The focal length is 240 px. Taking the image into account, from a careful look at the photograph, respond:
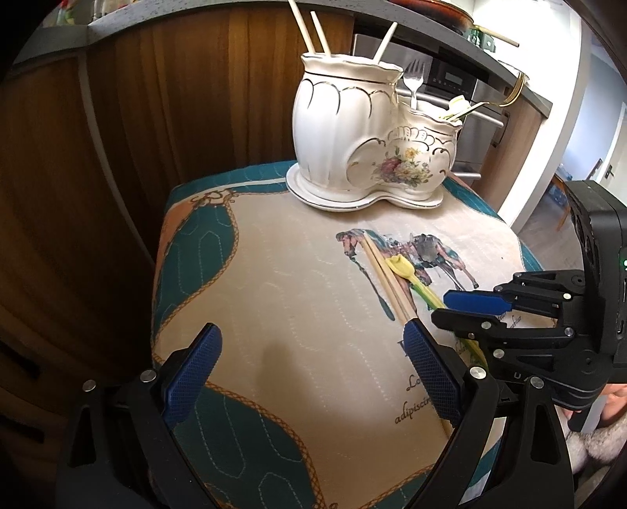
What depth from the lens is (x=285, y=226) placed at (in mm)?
223

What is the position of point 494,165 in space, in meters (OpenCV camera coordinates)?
(0.710, -0.365, 0.700)

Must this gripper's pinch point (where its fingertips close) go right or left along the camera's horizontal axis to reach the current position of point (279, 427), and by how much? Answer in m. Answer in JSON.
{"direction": "left", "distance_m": 0.020}

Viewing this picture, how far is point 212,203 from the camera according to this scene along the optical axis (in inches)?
8.94

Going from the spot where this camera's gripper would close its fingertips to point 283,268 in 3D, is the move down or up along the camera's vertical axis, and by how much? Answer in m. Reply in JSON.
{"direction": "up", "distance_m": 0.027}

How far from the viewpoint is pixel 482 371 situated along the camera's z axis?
6.5 cm

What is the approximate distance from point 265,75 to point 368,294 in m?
0.378

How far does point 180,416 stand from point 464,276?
244mm

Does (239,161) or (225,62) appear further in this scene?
(239,161)

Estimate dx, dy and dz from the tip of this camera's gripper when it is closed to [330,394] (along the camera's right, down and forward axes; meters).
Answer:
(0.010, 0.049, 0.002)

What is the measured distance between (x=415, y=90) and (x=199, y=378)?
1.024 ft

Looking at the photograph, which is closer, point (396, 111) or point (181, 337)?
point (181, 337)

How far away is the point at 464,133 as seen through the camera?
1.767 ft

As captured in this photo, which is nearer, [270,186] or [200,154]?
[270,186]

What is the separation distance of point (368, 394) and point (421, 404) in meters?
0.039

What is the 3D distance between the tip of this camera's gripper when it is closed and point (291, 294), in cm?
5.0

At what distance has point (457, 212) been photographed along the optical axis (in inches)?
10.70

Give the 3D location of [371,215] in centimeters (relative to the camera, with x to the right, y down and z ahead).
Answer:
(6.0, -4.6, 24.6)

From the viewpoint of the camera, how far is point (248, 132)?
384 millimetres

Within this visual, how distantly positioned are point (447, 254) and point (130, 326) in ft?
1.628

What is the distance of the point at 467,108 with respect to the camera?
17.7cm

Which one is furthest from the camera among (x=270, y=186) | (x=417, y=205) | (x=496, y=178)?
(x=496, y=178)

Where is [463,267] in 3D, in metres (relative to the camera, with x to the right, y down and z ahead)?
(0.151, 0.009, 0.210)

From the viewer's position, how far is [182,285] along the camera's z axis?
0.553 ft

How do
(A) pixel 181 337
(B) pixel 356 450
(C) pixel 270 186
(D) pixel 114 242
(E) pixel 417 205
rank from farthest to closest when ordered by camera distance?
(D) pixel 114 242
(C) pixel 270 186
(E) pixel 417 205
(A) pixel 181 337
(B) pixel 356 450

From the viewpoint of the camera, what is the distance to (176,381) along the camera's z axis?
0.066 metres

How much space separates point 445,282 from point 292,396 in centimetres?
16.2
